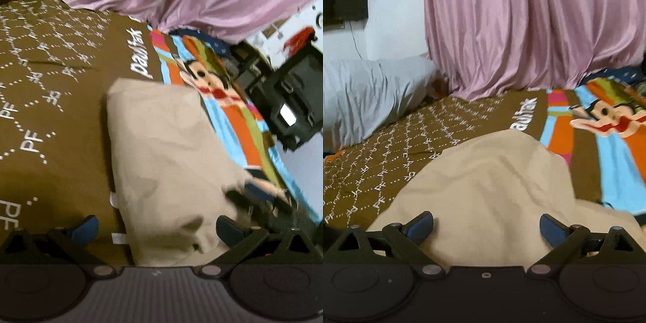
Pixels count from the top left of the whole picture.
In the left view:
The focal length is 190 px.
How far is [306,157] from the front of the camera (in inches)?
64.43

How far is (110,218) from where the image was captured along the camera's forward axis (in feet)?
0.64

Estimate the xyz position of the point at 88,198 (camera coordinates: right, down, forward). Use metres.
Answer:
(-0.082, 0.041, 0.194)

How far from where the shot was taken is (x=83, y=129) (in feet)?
0.81

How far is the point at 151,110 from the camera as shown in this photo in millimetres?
231

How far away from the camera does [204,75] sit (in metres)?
0.72

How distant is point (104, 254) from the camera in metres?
0.17

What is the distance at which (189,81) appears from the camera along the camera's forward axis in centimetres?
62.5

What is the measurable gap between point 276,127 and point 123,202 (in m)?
1.03

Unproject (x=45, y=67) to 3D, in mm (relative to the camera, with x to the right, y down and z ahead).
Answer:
(-225, -190, 274)

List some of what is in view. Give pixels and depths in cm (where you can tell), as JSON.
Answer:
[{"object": "beige garment", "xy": [168, 154]}, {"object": "brown bedspread", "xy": [31, 99], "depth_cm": 22.0}]

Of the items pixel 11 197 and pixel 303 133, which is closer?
pixel 11 197

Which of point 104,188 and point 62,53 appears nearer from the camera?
point 104,188

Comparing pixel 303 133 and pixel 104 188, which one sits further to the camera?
pixel 303 133

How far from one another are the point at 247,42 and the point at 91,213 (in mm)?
1532

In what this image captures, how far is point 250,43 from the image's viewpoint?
42.82 inches

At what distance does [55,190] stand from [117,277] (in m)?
0.16

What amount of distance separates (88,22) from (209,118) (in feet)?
1.83
